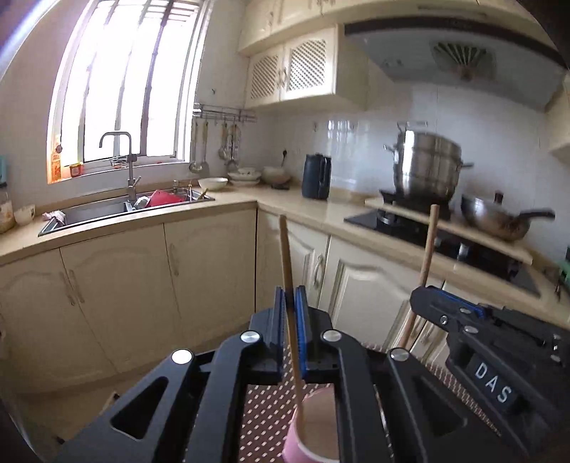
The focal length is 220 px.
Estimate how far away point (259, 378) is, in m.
0.066
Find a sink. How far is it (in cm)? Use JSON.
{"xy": [118, 208], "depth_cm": 93.3}
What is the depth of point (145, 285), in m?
0.719
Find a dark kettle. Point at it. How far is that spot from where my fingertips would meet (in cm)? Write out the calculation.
Where the fingertips would meet: pixel (286, 295), depth ≈ 13.1 cm
Dark kettle: pixel (316, 176), depth ≈ 105.8 cm
Forward = object depth − fingertip depth = 105.8 − 13.1 = 92.7 cm
Right of the fingertips ≈ 14.8 cm
Down from the fingertips ≈ -34.0 cm
Total distance = √(forward² + right² + down²) = √(92.7² + 14.8² + (-34.0)²) = 99.8 cm
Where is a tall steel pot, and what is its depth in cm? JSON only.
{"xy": [426, 166], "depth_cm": 62.2}
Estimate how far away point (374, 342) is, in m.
0.686
